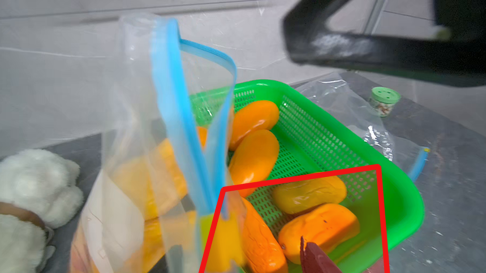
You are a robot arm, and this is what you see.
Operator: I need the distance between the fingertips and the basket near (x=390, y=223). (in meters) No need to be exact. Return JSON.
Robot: {"answer_m": 0.21}
